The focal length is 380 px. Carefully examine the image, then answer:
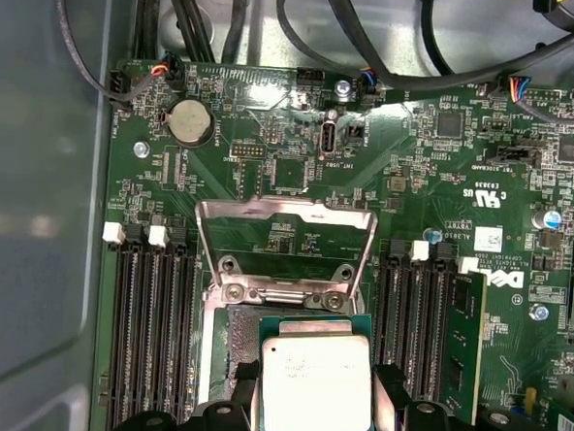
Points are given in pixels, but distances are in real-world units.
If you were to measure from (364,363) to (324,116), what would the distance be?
0.349 ft

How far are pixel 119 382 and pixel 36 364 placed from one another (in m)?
0.04

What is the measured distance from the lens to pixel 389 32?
19.8 cm

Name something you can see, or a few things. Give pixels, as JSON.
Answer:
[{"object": "cpu cover", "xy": [285, 209]}]

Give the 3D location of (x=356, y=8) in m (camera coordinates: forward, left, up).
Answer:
(0.199, -0.036, 0.107)

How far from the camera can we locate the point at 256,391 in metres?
0.13

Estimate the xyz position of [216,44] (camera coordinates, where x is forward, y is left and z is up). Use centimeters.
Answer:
(20.4, 3.7, 9.0)

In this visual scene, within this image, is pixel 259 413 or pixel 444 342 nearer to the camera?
pixel 259 413

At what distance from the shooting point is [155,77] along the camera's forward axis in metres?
0.17

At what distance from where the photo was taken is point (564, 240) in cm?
17.7

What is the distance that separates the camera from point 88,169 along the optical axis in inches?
6.98

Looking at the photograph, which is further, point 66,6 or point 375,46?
point 375,46

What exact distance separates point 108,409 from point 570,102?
0.27m

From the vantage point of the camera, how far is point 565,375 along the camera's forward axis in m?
0.15

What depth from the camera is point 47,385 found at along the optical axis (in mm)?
155

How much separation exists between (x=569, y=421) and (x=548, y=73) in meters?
0.16

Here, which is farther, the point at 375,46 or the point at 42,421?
the point at 375,46

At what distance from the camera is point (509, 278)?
0.583ft
